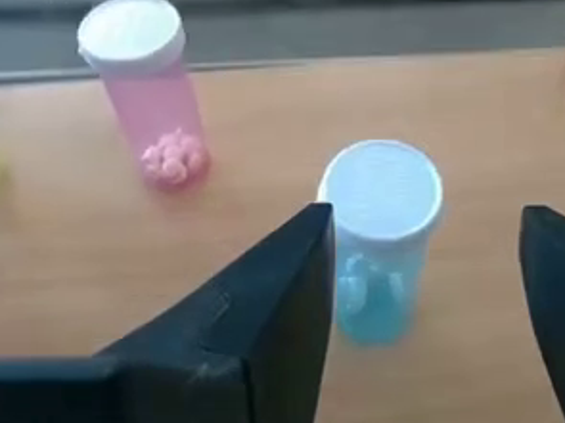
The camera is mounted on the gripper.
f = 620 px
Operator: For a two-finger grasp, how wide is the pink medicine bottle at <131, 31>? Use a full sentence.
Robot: The pink medicine bottle at <131, 31> has a width of 0.9 in.
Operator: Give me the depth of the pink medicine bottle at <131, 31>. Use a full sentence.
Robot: The camera is separated from the pink medicine bottle at <131, 31> by 6.4 in.
